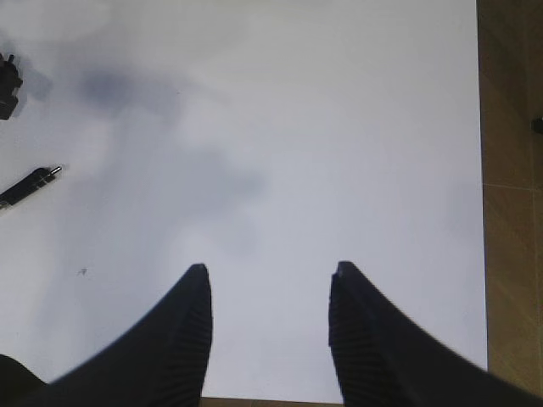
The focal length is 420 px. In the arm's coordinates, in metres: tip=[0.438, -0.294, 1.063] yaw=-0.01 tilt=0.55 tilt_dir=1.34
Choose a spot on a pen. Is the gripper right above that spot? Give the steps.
Pen: at (44, 175)
Where the gripper would land: (224, 246)
Gap right in the picture: about -0.161 m
Gap up in the picture: about 0.065 m
Picture right, in the arm's axes = (cos(yaw), sin(yaw)) = (cos(-0.01), sin(-0.01)) = (1.000, -0.010)
Picture up, in the arm's axes = (-sin(yaw), cos(yaw)) = (0.010, 1.000)
Move = gap right * picture right + gap up * picture up = -0.161 * (1.000, -0.010) + 0.065 * (0.010, 1.000) = (-0.160, 0.067) m
Target = tip + move = (0.438, -0.294) + (-0.160, 0.067) = (0.278, -0.227) m
Length of the move = sqrt((-0.160)^2 + 0.067^2) = 0.173 m
Lined up (within 0.02 m)? 0.173 >= 0.02, so no
